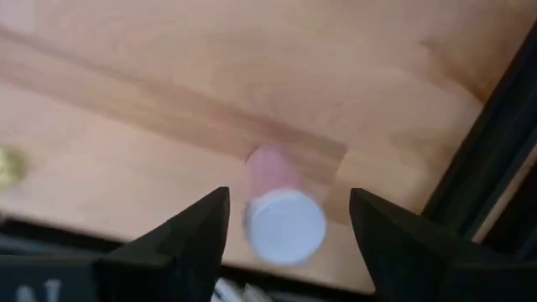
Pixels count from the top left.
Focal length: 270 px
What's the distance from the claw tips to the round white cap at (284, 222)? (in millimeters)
That's about 20 mm.
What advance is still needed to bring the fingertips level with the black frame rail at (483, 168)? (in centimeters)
Approximately 4.4 cm.
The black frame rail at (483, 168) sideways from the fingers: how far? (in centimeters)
From here, 11.1 cm to the right.
